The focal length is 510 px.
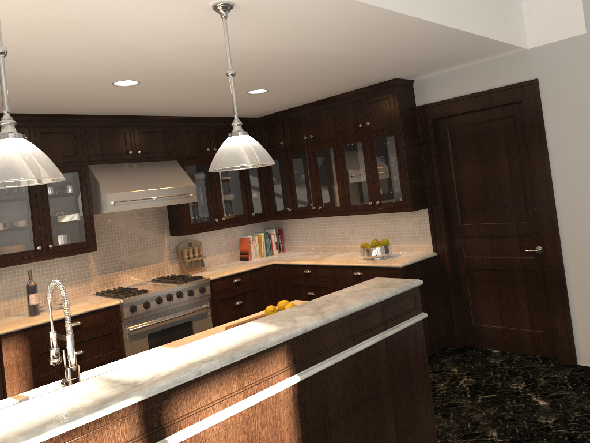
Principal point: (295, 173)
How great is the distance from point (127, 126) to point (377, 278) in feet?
10.1

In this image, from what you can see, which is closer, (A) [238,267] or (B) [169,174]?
(B) [169,174]

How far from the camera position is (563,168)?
4073 millimetres

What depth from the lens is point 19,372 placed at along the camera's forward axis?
381 cm

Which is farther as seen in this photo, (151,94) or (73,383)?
(151,94)

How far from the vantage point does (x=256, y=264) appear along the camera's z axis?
18.4 feet

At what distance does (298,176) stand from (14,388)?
10.8 feet

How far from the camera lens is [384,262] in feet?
15.4

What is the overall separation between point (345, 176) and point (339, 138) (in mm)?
408

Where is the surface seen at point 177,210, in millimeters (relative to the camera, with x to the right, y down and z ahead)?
(-1235, 394, 5357)

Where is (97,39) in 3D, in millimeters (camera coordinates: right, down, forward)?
(-1046, -709, 2696)

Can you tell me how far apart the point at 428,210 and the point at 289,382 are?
318cm

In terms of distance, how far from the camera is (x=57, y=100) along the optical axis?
3.98 metres

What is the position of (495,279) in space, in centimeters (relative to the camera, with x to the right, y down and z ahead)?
(182, 96, 462)

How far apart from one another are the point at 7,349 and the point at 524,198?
14.1 feet

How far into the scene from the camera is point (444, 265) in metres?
4.86

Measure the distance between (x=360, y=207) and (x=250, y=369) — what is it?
10.9 feet

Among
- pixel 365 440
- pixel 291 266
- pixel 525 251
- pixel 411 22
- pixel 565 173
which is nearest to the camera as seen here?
pixel 365 440

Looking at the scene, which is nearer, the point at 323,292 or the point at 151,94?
the point at 151,94

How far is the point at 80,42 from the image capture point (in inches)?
107

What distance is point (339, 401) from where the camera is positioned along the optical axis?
2.31 meters

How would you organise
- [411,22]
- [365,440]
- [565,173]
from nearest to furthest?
[365,440] < [411,22] < [565,173]

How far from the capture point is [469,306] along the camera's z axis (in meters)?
4.80
